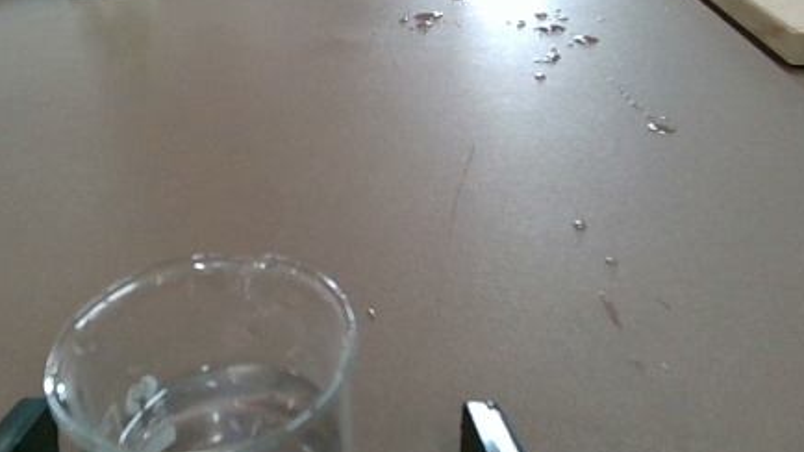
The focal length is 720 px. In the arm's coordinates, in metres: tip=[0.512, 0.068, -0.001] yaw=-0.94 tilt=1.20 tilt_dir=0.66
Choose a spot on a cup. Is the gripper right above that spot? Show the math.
Cup: at (201, 376)
Going straight down, the gripper lands at: (269, 432)
Error right in the image ≈ -0.018 m
Error up in the image ≈ 0.018 m
Image right, in the arm's axes = (cos(yaw), sin(yaw)) = (cos(-0.94), sin(-0.94)) = (0.590, -0.808)
Image up, in the arm's axes = (-sin(yaw), cos(yaw)) = (0.808, 0.590)
Move = error right × image right + error up × image up = -0.018 × (0.590, -0.808) + 0.018 × (0.808, 0.590) = (0.004, 0.025) m
Target = tip + move = (0.512, 0.068) + (0.004, 0.025) = (0.516, 0.093) m
Distance to move = √(0.004² + 0.025²) = 0.025 m
Lined up (within 0.02 m)? 0.025 ≥ 0.02, so no
